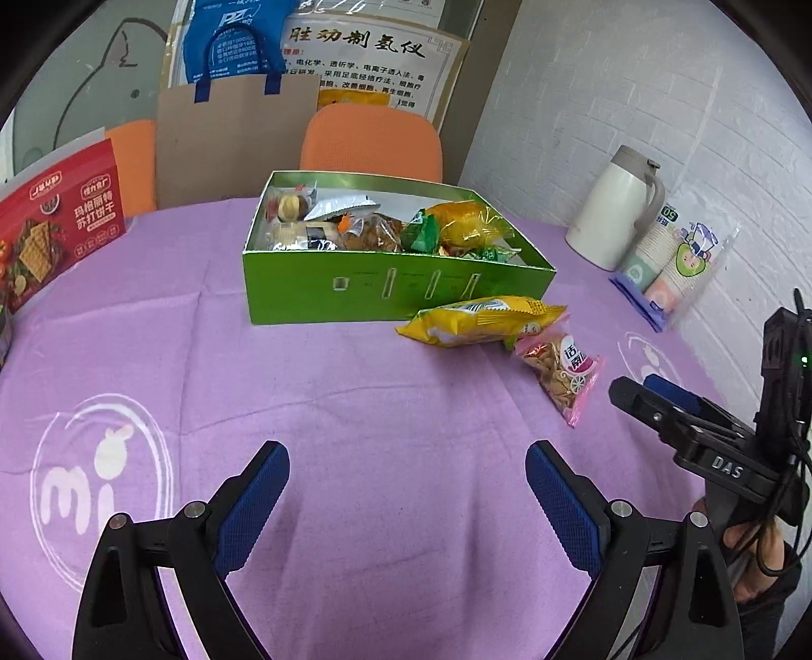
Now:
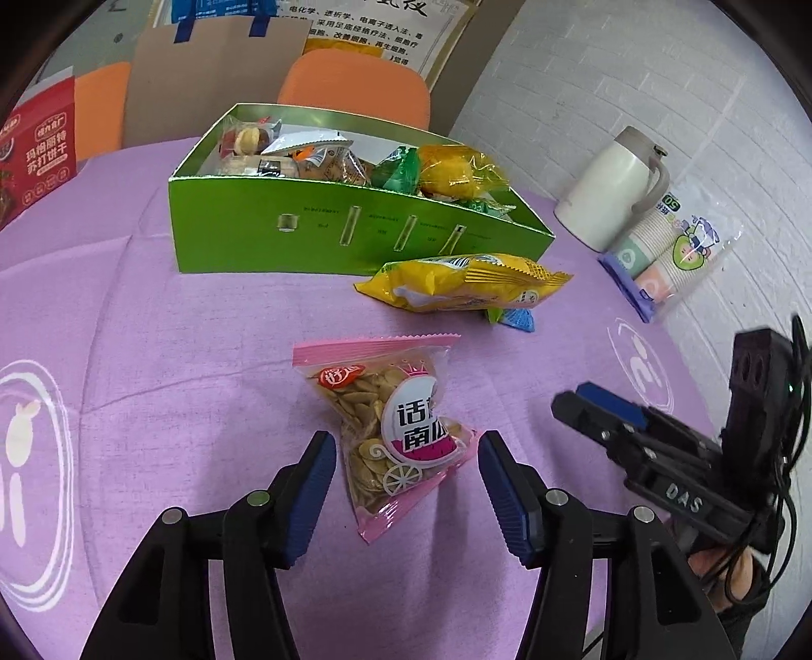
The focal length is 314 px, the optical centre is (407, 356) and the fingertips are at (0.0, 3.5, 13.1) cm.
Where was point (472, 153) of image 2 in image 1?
[480, 207]
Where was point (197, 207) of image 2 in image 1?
[268, 276]
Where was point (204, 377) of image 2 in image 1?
[285, 405]
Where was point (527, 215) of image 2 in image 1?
[532, 255]
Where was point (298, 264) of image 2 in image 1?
[350, 314]
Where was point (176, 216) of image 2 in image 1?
[250, 282]
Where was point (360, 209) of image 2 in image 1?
[395, 270]
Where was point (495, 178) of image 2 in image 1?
[501, 228]
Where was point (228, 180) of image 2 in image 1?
[292, 254]
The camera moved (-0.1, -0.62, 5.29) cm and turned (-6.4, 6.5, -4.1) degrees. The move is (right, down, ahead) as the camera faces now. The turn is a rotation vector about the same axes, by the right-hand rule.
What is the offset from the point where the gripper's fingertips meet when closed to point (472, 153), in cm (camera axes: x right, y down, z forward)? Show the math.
In image 1: (480, 207)
Lens distortion: too large to triangulate
Depth ≈ 20.1 cm
Right of the camera ≈ 5.0 cm
Down from the camera ≈ -15.7 cm
From the fingertips = (right, down, depth) - fingertips = (5.0, -15.7, 20.1) - (0.0, 3.5, 13.1) = (5.0, -19.2, 7.0) cm
If I closed now, would that point be between the fingertips? no
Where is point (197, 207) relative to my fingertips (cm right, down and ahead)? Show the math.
In image 1: (268, 276)
Lens distortion: too large to triangulate
Depth ≈ 12.7 cm
Right of the camera ≈ -11.4 cm
Down from the camera ≈ -8.1 cm
From the fingertips = (right, down, depth) - fingertips = (-11.4, -8.1, 12.7) - (0.0, 3.5, 13.1) = (-11.4, -11.6, -0.4) cm
If I closed now, would that point be between the fingertips? no
